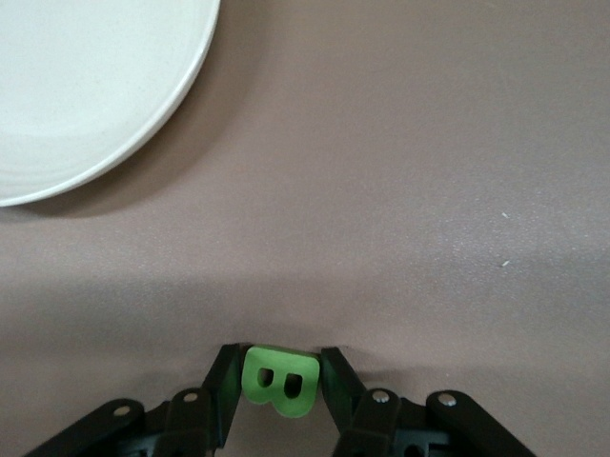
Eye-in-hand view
pixel (290, 171) range from camera (inches): 6.6
pixel (450, 23) range from camera (inches): 6.6
pixel (193, 40) range from camera (inches): 6.6
pixel (185, 240) range from camera (inches): 6.6
pixel (284, 245) range from camera (inches): 6.4
pixel (416, 344) range from camera (inches): 6.0
